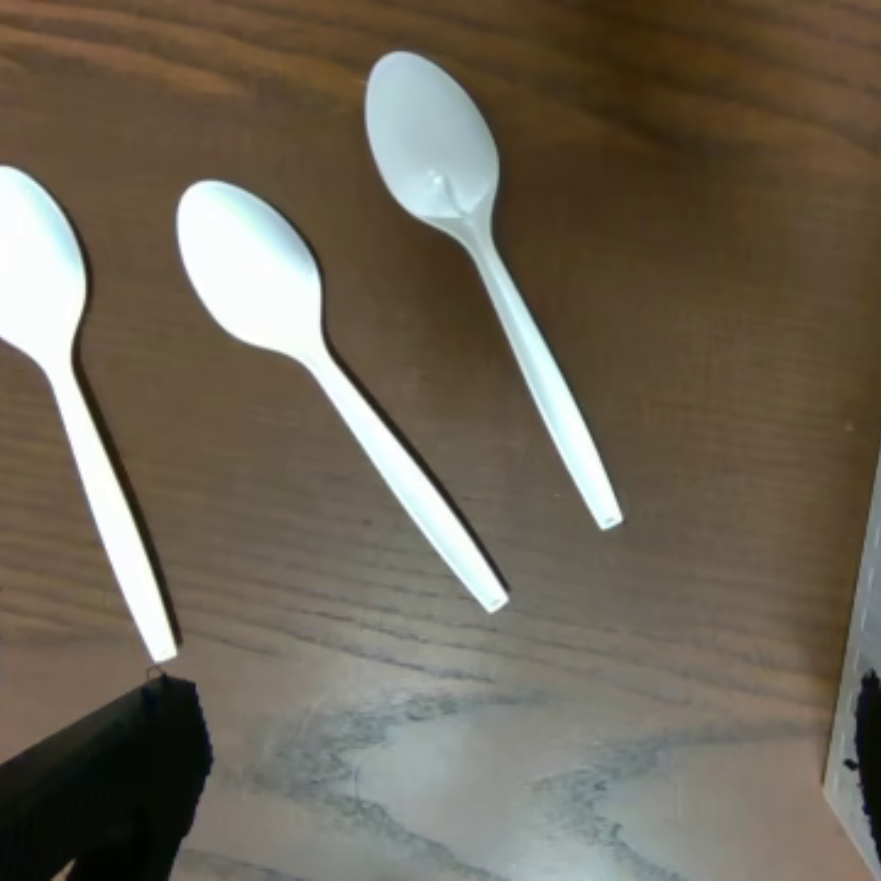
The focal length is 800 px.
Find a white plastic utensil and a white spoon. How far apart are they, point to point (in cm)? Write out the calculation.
White plastic utensil: at (23, 265), depth ≈ 25.4 cm
White spoon: at (431, 143), depth ≈ 25.5 cm
Difference across the image ≈ 13.7 cm
Depth difference = 25.5 - 25.4 = 0.1 cm
Total distance = sqrt(difference across the image^2 + depth difference^2) = sqrt(13.7^2 + 0.1^2) = 13.7 cm
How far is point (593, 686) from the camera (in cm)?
26.3
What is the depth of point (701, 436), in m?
0.26
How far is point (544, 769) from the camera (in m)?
0.26
